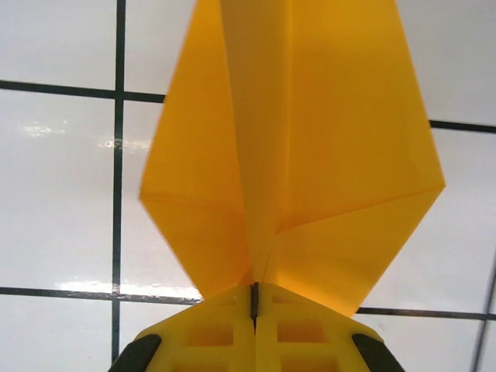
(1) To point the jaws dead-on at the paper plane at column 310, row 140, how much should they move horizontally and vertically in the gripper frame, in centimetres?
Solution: right by 2.7 / up by 2.9
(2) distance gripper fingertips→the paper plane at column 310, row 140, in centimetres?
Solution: 8.1
